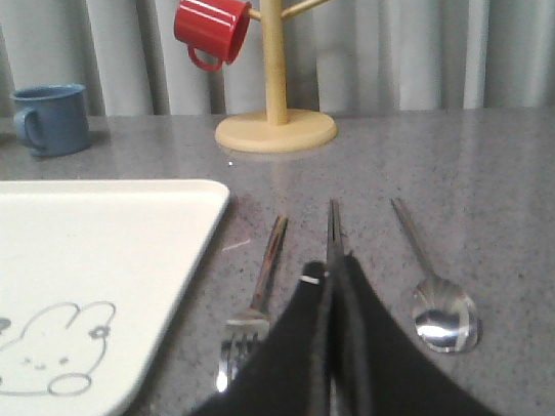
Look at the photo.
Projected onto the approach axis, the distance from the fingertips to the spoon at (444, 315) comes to 14.0 centimetres.
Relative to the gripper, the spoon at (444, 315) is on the right.
